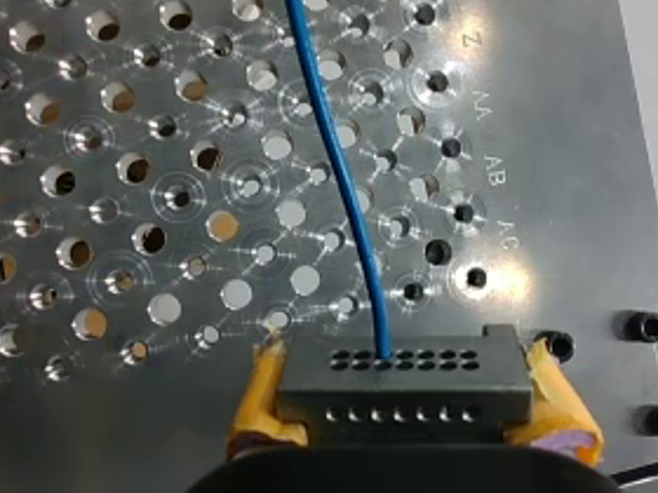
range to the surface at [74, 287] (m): 0.201
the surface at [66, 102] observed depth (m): 0.204
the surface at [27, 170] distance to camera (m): 0.202
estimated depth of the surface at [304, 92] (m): 0.208
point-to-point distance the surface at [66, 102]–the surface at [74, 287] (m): 0.051
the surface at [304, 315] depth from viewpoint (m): 0.205
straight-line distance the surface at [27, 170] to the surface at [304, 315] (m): 0.085
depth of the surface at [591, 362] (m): 0.210
